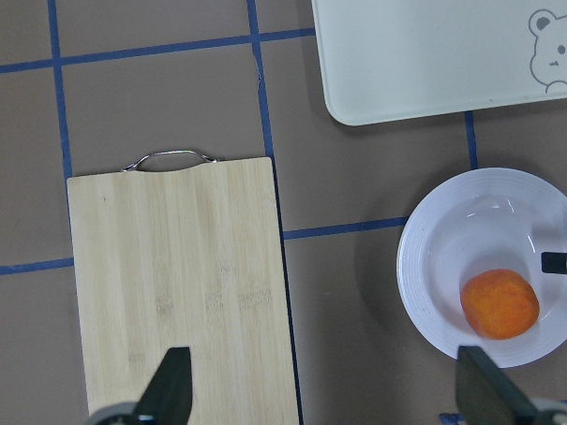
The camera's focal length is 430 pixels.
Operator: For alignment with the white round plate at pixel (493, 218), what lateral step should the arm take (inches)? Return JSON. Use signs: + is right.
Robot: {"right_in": 8.9}
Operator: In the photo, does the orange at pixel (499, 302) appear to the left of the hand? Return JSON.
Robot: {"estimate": false}
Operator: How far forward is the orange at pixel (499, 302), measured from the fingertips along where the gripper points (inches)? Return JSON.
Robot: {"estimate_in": 11.1}
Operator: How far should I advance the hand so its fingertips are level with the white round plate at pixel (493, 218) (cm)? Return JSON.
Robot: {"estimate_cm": 34.8}
